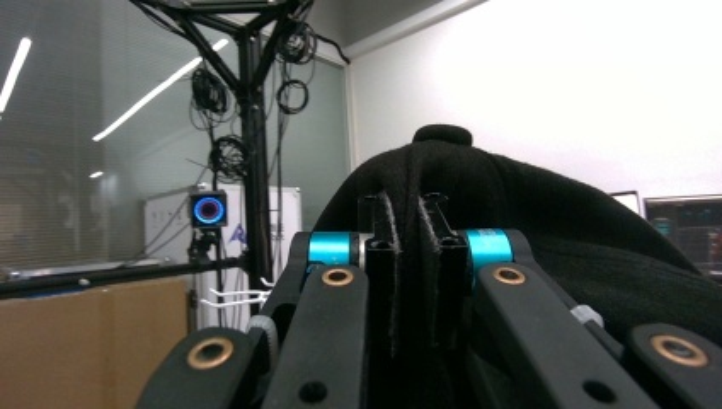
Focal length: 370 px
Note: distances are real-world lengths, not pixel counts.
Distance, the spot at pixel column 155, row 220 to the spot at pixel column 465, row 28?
3.05 m

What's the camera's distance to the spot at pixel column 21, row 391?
1.59 m

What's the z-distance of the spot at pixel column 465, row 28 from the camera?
3.35 m

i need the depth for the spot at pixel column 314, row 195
3.68 m

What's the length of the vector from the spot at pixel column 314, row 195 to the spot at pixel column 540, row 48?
2.32 m

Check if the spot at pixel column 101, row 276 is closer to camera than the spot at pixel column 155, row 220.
yes

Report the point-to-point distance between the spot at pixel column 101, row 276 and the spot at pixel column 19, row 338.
0.77 m

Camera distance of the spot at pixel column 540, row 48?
2.87 m

